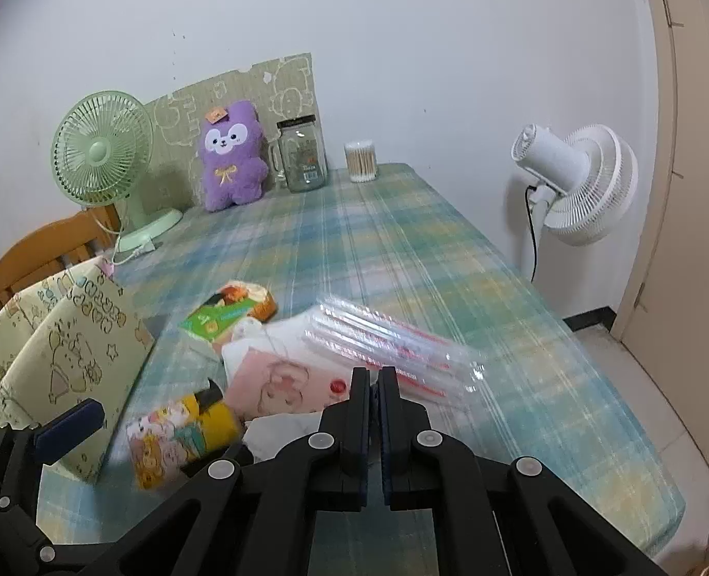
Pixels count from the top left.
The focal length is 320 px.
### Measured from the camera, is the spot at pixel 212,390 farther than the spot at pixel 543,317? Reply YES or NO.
NO

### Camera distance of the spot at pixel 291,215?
I'd say 18.4 inches.

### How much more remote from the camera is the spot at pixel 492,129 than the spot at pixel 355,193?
4.8 inches behind.

